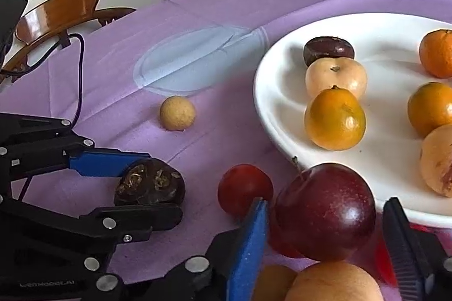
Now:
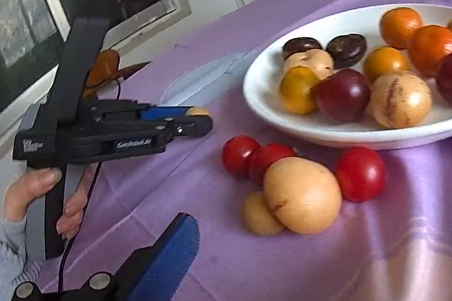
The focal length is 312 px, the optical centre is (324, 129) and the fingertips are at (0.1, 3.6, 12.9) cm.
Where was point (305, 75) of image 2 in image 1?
[348, 105]
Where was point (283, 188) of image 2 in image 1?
out of view
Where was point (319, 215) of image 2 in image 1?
out of view
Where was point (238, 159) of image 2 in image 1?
[238, 195]
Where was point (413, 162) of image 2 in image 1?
out of view
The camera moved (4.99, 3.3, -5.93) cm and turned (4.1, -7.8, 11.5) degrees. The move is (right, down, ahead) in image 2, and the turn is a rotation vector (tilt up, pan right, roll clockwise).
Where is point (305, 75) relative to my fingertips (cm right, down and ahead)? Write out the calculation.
Same point in image 1: (348, 105)
Lens distortion: small
Without the rotation = (348, 105) rotated by (-4.1, 7.8, -11.5) degrees = (388, 118)
Disparity in x = 388 - 305 = 83 px
Pixels from centre = 388 - 324 = 64 px
Depth = (focal length * move right - pixels from centre * move ahead) / disparity = (312 * 4.99 - 64 * (-5.93)) / 83 = (1556.88 - (-379.52)) / 83 = 1936.4 / 83 = 23.3 cm
Right of the camera = (x - centre x) * depth / focal length = (305 - 324) * 23.3 / 312 = -1.4 cm
Down from the camera = (y - centre y) * depth / focal length = (75 - 129) * 23.3 / 312 = -4.0 cm
Offset = (right, down, depth) - fingertips = (-1.4, -4.0, 23.3) - (0.1, 3.6, 12.9) = (-1.5, -7.6, 10.4) cm
Between the fingers? no
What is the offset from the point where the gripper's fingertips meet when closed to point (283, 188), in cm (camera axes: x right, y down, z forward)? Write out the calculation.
Same point in image 1: out of view, so can't triangulate
Depth by eye ~ 15.8 cm
Right of the camera = (x - centre x) * depth / focal length = (283 - 324) * 15.8 / 312 = -2.1 cm
Down from the camera = (y - centre y) * depth / focal length = (188 - 129) * 15.8 / 312 = 3.0 cm
Offset = (right, down, depth) - fingertips = (-2.1, 3.0, 15.8) - (0.1, 3.6, 12.9) = (-2.2, -0.6, 2.9) cm
Between the fingers? no
